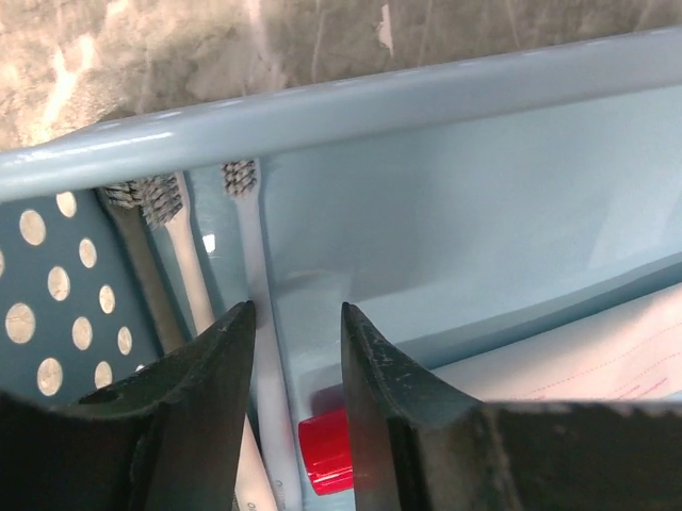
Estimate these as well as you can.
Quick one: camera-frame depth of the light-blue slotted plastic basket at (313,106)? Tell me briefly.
Roughly 5.6 cm from the viewpoint.
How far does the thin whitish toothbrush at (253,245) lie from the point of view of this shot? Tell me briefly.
That's 14.2 cm.
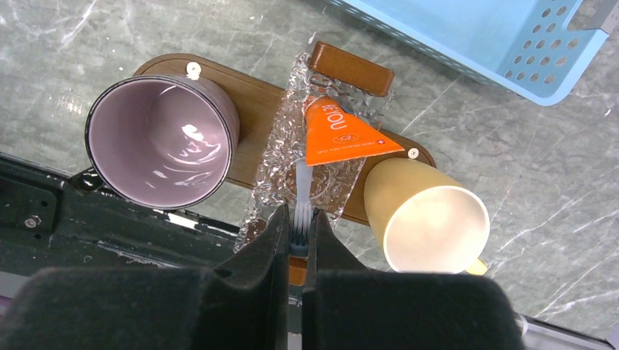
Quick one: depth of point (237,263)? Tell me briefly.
Roughly 8.1 cm from the viewpoint.
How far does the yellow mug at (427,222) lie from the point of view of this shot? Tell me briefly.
That's 27.6 cm.
